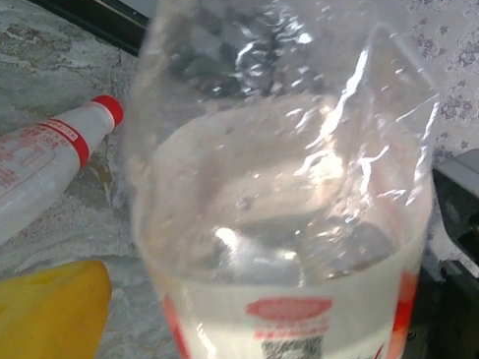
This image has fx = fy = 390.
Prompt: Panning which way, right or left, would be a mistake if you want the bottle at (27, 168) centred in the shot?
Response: right

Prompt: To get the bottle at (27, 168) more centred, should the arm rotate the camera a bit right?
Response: no

